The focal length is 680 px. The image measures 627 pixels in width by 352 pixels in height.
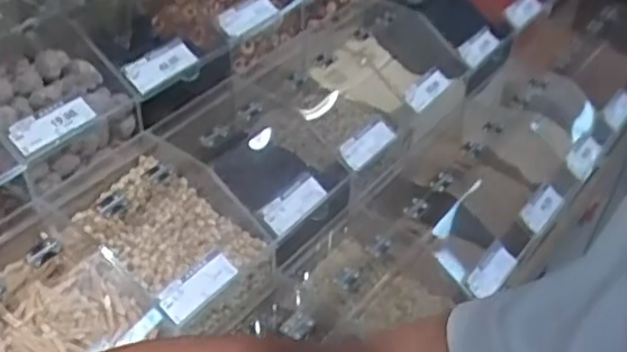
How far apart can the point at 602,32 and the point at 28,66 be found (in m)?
0.871

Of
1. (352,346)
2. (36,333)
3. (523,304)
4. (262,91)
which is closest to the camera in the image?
(352,346)

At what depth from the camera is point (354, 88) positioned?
1032mm

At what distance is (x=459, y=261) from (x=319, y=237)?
0.279m

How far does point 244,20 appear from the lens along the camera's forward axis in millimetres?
893

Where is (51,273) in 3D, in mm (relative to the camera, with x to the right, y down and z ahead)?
(-302, 113, 770)

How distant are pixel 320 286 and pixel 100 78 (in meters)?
0.419

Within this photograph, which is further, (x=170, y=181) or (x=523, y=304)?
(x=523, y=304)

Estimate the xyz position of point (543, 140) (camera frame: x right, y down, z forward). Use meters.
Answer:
(0.363, -0.056, 1.087)

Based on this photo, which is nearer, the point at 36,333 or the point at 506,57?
the point at 36,333

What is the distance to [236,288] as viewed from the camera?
2.582 feet

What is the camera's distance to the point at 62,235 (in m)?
0.791

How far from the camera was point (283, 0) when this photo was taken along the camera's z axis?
3.354 feet

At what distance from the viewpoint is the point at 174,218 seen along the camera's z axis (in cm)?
84.2

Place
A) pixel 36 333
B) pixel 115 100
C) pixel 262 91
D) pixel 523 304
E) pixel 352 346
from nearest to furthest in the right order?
pixel 352 346
pixel 36 333
pixel 115 100
pixel 262 91
pixel 523 304

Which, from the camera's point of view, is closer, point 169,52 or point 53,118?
point 53,118

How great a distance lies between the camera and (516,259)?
0.963 m

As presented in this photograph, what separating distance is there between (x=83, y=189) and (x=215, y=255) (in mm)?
206

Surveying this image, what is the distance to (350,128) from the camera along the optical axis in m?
0.978

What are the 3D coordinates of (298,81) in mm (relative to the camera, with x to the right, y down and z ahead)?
(-20, -124, 903)

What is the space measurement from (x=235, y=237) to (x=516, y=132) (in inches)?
19.40

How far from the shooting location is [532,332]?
25.0 centimetres

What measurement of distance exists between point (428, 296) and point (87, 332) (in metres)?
0.461
